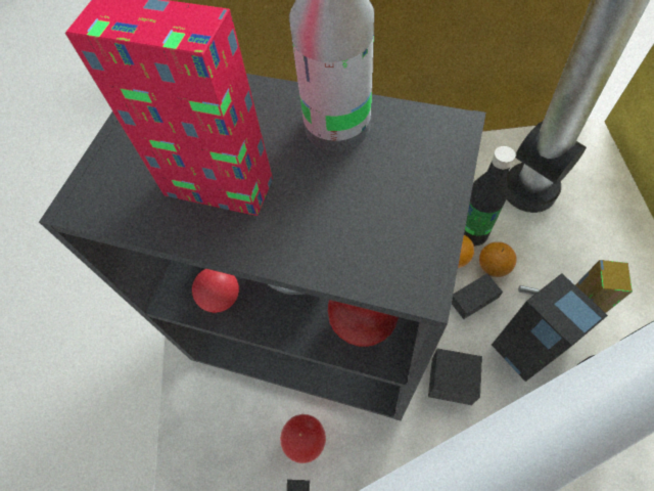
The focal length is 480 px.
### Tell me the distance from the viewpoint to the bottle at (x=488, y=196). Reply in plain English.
Maybe 77.3 cm.

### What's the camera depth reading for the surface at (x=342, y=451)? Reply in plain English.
74.4 cm or so.

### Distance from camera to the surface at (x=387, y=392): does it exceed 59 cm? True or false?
true

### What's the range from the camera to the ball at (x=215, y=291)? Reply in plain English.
The camera is 57.4 cm from the ball at (x=215, y=291).

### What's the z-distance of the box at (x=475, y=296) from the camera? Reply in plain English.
Around 82.5 cm.

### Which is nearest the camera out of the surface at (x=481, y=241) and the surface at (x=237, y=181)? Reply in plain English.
The surface at (x=237, y=181), it seems.

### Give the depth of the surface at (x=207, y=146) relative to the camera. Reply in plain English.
Estimated at 35.1 cm.

